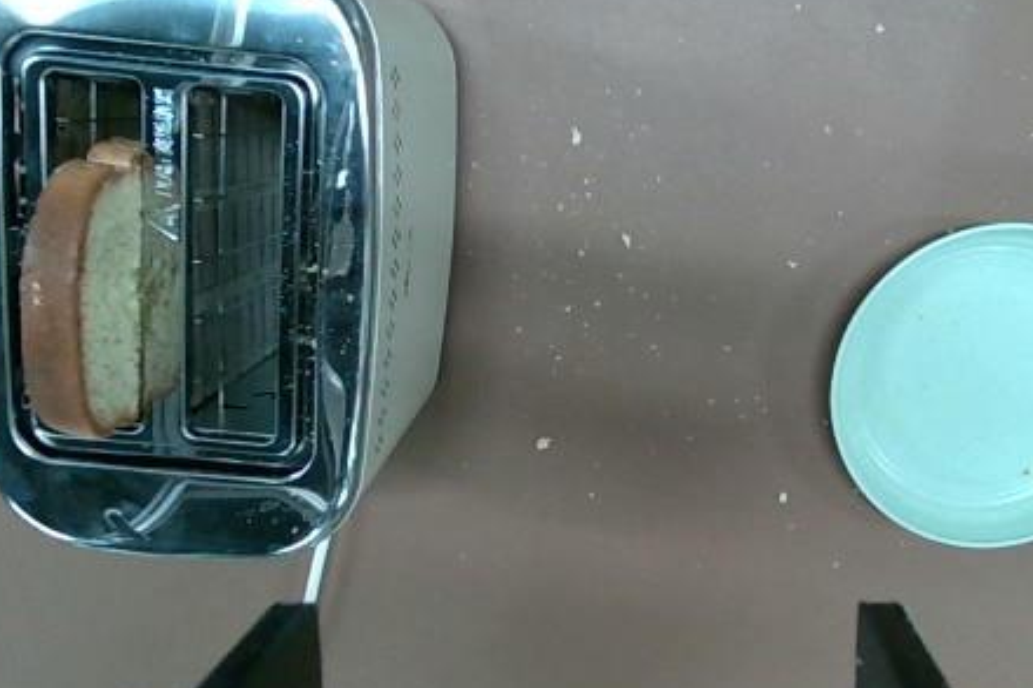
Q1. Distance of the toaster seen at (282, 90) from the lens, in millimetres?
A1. roughly 333 mm

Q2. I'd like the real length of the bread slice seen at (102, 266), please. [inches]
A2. roughly 4.1 in

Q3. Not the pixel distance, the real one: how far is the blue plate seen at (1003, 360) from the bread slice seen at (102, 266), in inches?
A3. roughly 18.4 in

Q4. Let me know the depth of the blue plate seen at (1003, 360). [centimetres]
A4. roughly 54.4 cm

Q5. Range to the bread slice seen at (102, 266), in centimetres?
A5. roughly 31.1 cm

